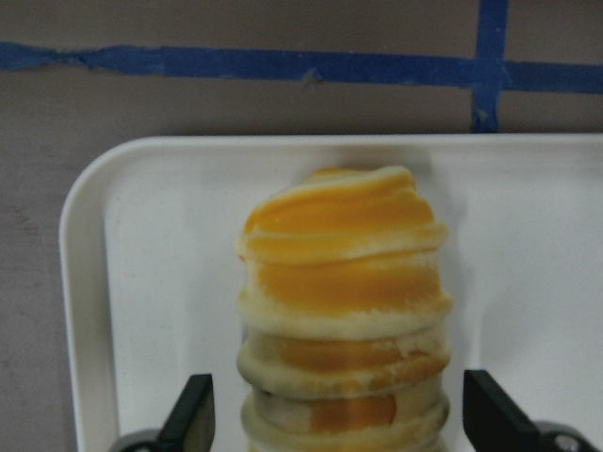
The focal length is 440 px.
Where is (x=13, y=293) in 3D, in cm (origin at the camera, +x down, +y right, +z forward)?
(2.6, -10.7, 15.9)

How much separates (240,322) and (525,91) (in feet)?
0.428

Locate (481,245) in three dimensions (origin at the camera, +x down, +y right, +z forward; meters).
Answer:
(0.008, 0.063, 0.158)

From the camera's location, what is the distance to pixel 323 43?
0.149 m

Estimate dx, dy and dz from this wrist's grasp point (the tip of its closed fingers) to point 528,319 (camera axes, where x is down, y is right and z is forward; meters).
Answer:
(-0.024, 0.072, 0.002)

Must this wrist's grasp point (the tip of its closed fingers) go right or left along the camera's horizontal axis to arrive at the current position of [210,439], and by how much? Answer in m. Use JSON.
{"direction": "left", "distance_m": 0.043}

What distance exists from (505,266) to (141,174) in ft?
0.440

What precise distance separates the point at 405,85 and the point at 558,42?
2.16 inches

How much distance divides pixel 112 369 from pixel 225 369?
42 millimetres

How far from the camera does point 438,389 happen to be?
0.134 meters

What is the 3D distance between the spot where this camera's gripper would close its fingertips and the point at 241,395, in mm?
36

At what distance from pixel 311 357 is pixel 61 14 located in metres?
0.139

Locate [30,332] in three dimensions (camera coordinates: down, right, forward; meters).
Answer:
(0.041, -0.103, 0.161)

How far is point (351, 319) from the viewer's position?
118mm

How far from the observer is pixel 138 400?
0.163 meters

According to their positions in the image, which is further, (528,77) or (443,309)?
(528,77)

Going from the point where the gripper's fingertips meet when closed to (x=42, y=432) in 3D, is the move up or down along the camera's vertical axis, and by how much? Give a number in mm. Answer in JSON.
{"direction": "down", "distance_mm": 21}

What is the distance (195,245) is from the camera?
0.511ft

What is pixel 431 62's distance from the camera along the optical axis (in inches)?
5.91

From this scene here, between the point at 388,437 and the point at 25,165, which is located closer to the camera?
the point at 388,437

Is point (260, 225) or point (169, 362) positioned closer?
point (260, 225)

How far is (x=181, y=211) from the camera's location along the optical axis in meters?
0.154

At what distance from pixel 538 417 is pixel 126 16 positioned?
21.0cm

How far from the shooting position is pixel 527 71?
0.151 m

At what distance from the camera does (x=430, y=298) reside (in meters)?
0.126
